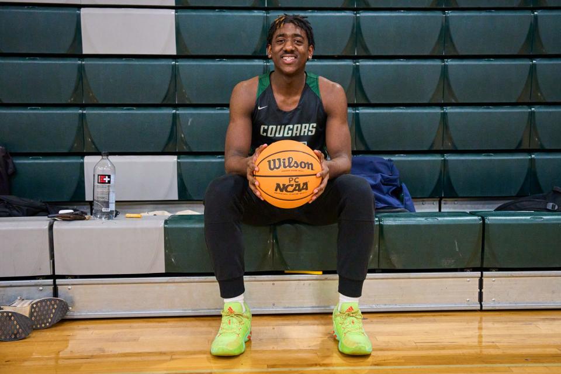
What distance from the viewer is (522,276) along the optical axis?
2139mm

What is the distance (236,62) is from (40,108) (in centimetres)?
103

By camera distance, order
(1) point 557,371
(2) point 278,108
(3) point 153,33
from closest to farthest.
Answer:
1. (1) point 557,371
2. (2) point 278,108
3. (3) point 153,33

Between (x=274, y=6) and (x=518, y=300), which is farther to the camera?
(x=274, y=6)

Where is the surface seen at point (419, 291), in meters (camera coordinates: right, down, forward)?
(0.58, 0.44, 2.13)

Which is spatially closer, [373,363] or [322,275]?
[373,363]

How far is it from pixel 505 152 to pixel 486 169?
17cm

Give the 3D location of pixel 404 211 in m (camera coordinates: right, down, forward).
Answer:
(0.58, 0.11, 2.38)

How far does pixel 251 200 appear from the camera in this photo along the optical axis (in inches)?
75.6

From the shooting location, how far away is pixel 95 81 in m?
2.64

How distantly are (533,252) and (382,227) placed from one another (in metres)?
0.65

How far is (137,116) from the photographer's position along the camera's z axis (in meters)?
2.66

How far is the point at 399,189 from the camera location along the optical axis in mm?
2541

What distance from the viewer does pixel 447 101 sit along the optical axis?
277 centimetres

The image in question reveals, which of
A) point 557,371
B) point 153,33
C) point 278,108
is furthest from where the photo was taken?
point 153,33

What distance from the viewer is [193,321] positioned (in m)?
2.04

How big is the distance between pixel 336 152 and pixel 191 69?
1.07 meters

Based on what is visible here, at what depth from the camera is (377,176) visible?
2.49 metres

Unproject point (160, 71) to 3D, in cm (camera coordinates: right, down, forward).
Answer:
(-62, -60, 266)

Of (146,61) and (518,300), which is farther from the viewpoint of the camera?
(146,61)

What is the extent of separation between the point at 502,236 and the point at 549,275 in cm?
26

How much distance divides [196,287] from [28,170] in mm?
1185

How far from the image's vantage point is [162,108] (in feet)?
8.83
